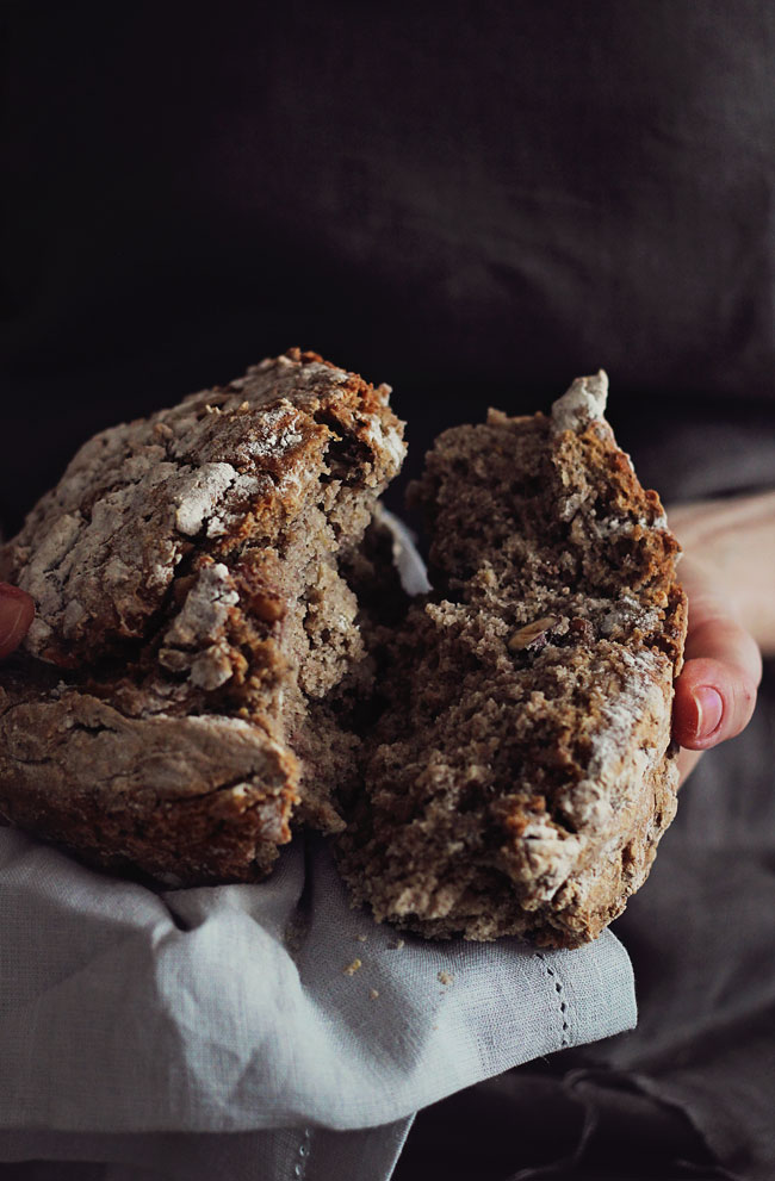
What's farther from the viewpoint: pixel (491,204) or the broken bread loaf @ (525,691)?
Pixel (491,204)

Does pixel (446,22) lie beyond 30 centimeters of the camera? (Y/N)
Y

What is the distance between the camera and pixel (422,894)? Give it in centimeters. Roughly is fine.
37 centimeters

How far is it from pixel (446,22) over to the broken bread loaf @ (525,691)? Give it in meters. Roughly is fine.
0.32 meters

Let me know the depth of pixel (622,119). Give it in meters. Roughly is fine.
0.57 meters

